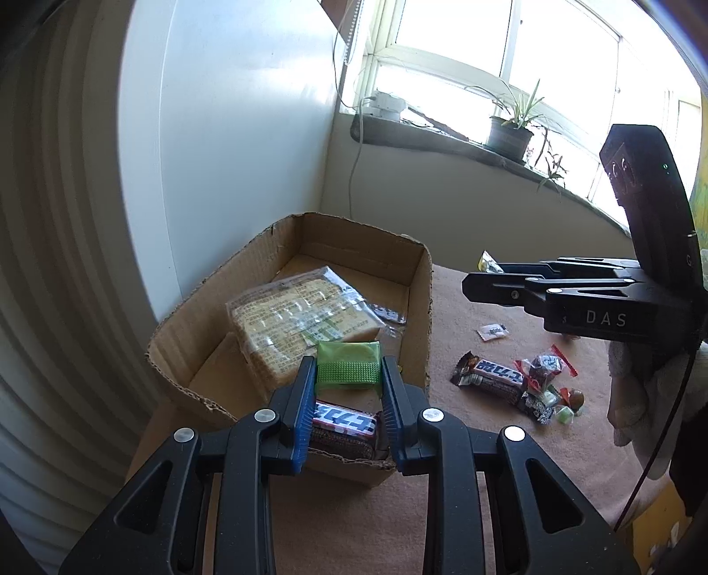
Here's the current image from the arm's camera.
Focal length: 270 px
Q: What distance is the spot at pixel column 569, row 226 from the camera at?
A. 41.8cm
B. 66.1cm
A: B
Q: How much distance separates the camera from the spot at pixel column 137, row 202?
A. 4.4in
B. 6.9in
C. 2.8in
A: A
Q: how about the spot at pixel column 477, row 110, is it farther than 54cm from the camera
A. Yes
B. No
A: A
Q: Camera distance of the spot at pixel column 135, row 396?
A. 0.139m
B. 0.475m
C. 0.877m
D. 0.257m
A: D
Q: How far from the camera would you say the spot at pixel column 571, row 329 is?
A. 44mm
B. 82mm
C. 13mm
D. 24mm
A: B
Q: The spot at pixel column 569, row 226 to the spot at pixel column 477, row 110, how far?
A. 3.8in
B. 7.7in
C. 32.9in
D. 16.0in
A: C
